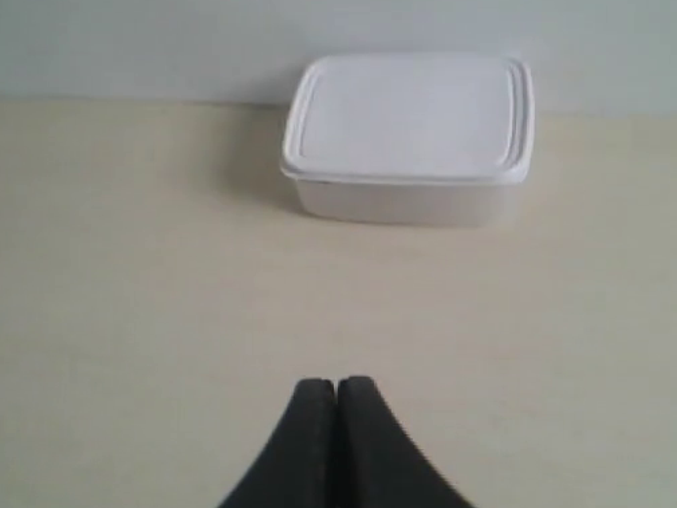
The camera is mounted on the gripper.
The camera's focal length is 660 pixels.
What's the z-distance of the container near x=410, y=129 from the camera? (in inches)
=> 20.0 inches
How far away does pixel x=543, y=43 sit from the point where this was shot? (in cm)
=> 51.9 centimetres
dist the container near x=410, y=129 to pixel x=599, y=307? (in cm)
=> 18.9 centimetres
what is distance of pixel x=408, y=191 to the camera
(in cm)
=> 49.5 centimetres
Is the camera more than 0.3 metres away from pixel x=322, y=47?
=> yes
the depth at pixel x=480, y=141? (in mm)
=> 491 millimetres
